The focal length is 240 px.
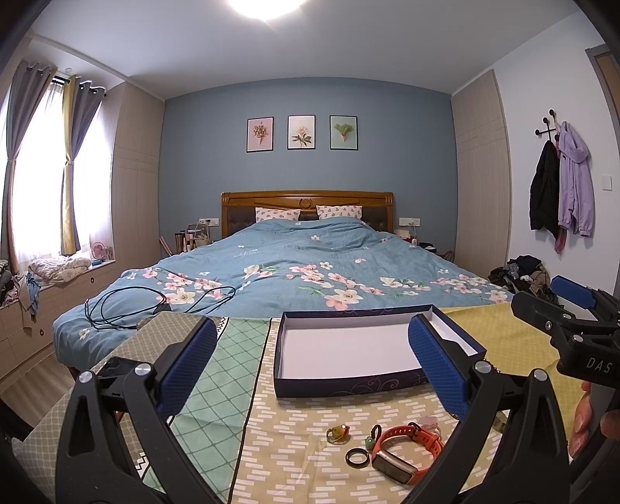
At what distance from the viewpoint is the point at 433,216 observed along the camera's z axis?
2.483 m

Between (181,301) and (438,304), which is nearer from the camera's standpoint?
(438,304)

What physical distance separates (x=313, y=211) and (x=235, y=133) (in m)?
1.271

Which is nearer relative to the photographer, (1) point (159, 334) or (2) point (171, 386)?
(2) point (171, 386)

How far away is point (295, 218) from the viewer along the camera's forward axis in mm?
2301

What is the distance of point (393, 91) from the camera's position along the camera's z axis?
7.296ft

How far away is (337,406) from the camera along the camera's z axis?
23.4 cm

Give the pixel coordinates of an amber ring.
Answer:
(338,433)

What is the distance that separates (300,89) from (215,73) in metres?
0.995

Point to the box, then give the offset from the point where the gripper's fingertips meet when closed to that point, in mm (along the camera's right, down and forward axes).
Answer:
(360, 345), offset (80, 121, 232)

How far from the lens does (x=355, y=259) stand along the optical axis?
134.0 cm

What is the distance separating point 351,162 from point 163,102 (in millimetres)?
2568

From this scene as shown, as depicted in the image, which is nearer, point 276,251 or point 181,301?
point 181,301

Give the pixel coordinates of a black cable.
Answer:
(155, 302)

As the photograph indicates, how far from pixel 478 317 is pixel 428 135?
2.604 meters

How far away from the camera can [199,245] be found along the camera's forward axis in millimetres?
2390

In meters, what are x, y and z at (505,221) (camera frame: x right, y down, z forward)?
(1.739, -0.255, 1.615)

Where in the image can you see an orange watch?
(403, 450)

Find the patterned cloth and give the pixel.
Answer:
(295, 458)

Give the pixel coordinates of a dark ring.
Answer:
[357, 456]

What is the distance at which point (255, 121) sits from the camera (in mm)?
2332

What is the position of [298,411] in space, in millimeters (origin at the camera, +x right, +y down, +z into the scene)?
(-15, 182, 226)

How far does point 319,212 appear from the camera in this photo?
2.318 metres
